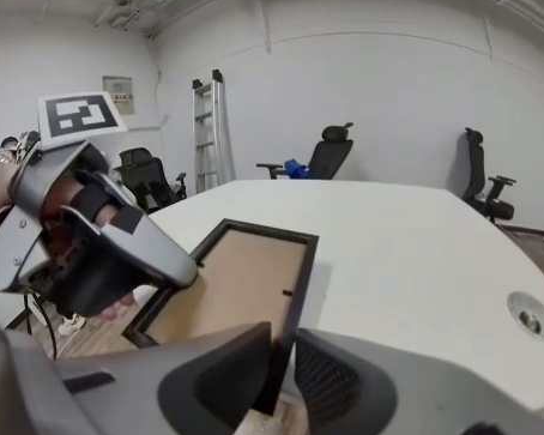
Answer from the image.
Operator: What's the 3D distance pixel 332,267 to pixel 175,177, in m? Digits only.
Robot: 3.169
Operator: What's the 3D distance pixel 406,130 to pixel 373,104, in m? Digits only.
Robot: 0.469
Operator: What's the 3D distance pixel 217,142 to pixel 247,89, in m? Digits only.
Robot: 0.785
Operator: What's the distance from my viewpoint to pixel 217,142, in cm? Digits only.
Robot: 217.0
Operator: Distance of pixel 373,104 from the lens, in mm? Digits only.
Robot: 1690
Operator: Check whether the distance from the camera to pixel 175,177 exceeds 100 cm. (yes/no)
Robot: Yes
